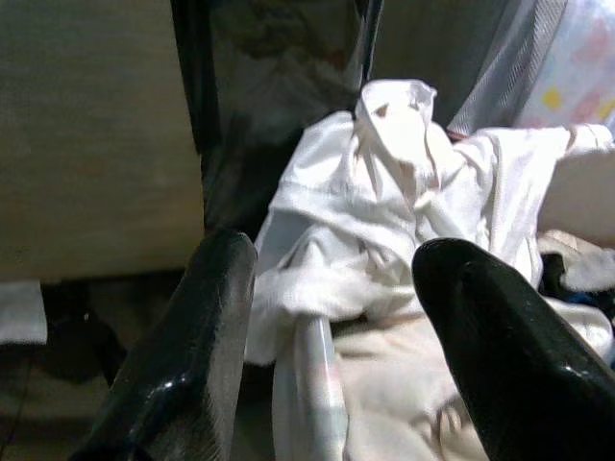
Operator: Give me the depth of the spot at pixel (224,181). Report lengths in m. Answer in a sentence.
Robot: Measured from the camera, the spot at pixel (224,181) is 0.283 m away.
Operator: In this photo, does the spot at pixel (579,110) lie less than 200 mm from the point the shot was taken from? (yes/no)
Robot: no
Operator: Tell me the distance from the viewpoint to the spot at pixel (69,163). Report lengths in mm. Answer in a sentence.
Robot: The spot at pixel (69,163) lies at roughly 232 mm from the camera.
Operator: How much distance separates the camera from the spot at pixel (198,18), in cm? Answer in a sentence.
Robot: Looking through the camera, the spot at pixel (198,18) is about 19.7 cm away.
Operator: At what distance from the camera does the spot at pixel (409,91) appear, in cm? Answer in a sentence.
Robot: Seen from the camera, the spot at pixel (409,91) lies at a depth of 31.2 cm.
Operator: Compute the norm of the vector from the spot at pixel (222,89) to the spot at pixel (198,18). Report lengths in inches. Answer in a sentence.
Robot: In the real scene, the spot at pixel (222,89) and the spot at pixel (198,18) are separated by 1.7 in, point to point.
